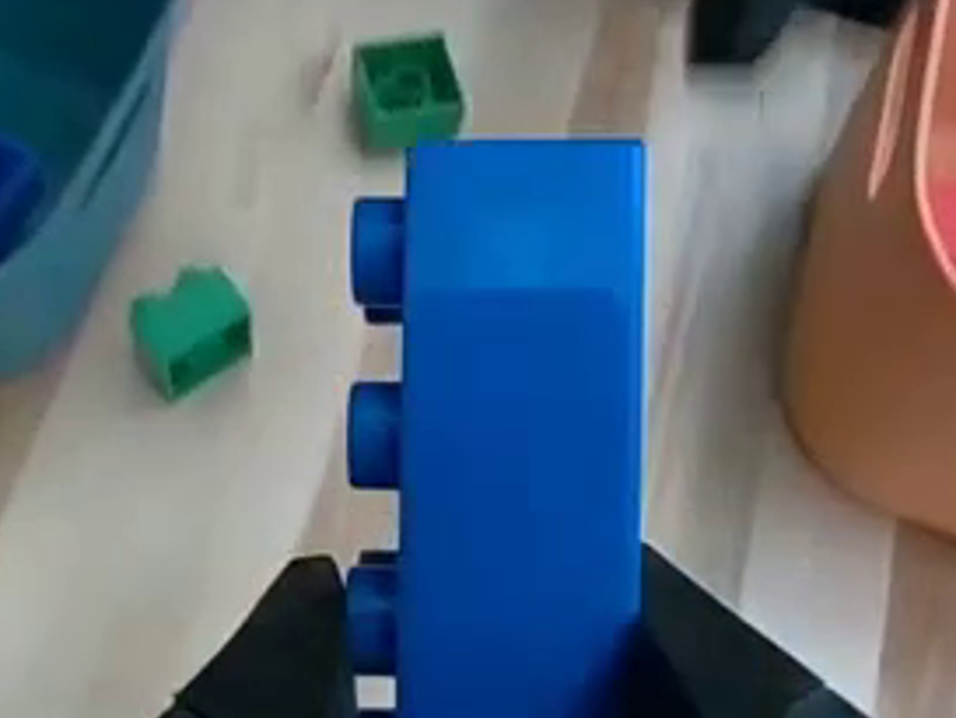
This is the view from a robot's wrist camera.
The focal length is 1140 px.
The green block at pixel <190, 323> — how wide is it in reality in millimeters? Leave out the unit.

35

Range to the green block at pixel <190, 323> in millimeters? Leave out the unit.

335

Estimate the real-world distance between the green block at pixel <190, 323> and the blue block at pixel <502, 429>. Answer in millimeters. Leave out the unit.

248

